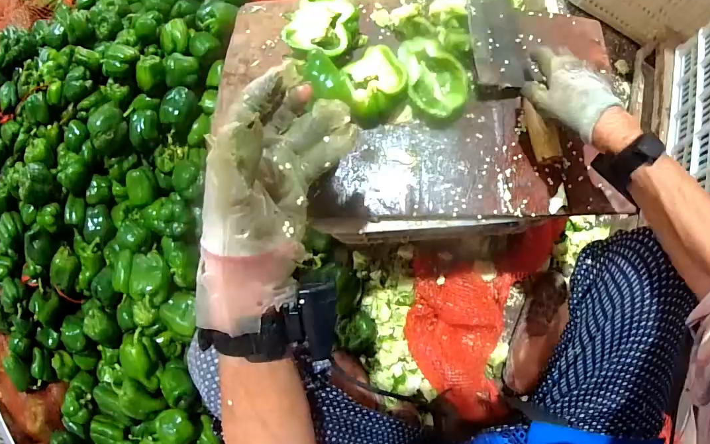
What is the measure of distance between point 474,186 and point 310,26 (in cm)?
27.1

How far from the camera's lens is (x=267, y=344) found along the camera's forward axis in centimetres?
28.1

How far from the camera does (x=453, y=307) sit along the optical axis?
24.69 inches

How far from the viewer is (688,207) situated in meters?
0.245

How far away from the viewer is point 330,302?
30.8 cm

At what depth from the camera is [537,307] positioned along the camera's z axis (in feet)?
2.190

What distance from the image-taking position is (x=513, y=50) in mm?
447

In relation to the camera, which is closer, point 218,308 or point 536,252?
point 218,308

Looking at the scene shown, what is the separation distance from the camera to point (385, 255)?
720 millimetres

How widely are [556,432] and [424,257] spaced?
386 millimetres

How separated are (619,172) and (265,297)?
0.307 meters

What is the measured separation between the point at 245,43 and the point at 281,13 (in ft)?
0.207

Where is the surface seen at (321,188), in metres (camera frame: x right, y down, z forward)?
(-0.038, -0.036, 0.457)

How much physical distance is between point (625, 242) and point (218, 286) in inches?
15.19

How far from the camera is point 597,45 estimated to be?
46.0 centimetres

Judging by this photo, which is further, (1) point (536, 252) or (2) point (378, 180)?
(1) point (536, 252)

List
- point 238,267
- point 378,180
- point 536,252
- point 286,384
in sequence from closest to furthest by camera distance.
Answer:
point 238,267 → point 286,384 → point 378,180 → point 536,252

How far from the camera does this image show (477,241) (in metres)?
0.684

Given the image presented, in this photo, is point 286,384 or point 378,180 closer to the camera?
point 286,384

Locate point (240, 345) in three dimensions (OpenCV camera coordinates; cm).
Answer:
(-8.6, 8.7, 27.6)

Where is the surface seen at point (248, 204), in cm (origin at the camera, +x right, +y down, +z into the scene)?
(-6.8, -1.0, 25.3)

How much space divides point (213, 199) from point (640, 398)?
1.393ft

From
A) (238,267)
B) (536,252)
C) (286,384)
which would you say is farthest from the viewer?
(536,252)
